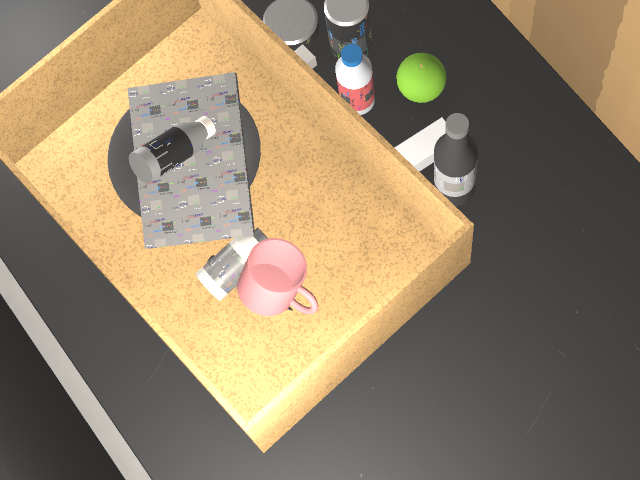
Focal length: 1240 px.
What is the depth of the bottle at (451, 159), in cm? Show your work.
True size ≈ 5.7 cm
Edge pixels: (434, 159), (476, 159)
Apparent size = 476 - 434 = 42 px
Distance = focal length * true size / apparent size = 1240 * 5.7 / 42 = 168.3 cm
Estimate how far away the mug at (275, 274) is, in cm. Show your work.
True size ≈ 10.4 cm
Edge pixels: (274, 238), (278, 313)
Apparent size = sqrt((278 - 274)^2 + (313 - 238)^2) = 75 px
Distance = focal length * true size / apparent size = 1240 * 10.4 / 75 = 171.9 cm
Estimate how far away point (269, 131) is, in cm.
188.3
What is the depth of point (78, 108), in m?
1.916
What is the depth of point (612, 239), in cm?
178.6
